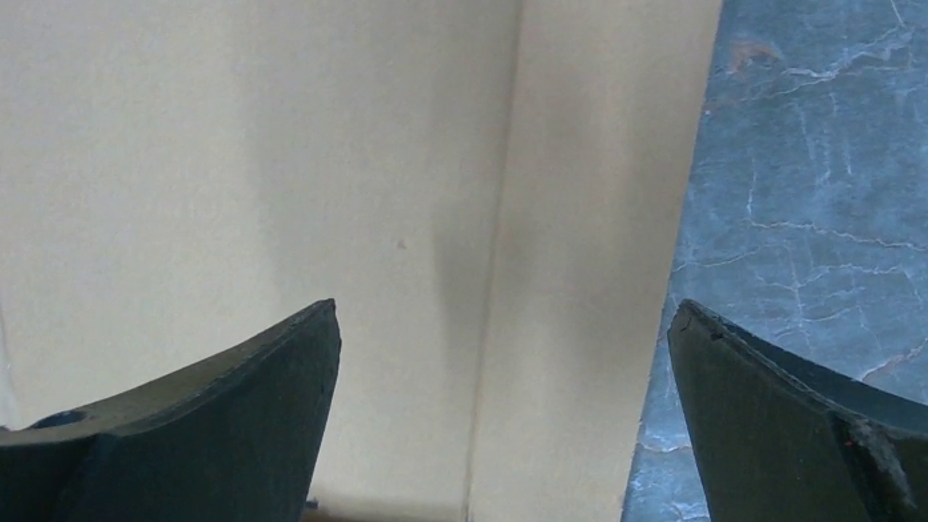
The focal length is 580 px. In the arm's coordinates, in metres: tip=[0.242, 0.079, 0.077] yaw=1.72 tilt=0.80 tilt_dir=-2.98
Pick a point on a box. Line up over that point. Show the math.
Box: at (365, 115)
Spot straight below the gripper: (508, 273)
Offset right in the picture ≈ -0.053 m
Offset up in the picture ≈ 0.060 m
Picture right, in the arm's axes = (cos(yaw), sin(yaw)) = (cos(1.72), sin(1.72)) = (-0.149, 0.989)
Picture up, in the arm's axes = (-sin(yaw), cos(yaw)) = (-0.989, -0.149)
Move = offset right · picture right + offset up · picture up = -0.053 · (-0.149, 0.989) + 0.060 · (-0.989, -0.149) = (-0.051, -0.061) m
Target = tip + move = (0.242, 0.079) + (-0.051, -0.061) = (0.191, 0.018) m
Length of the move = √((-0.051)² + (-0.061)²) = 0.080 m
Lined up already (within 0.02 m)? 0.080 ≥ 0.02, so no
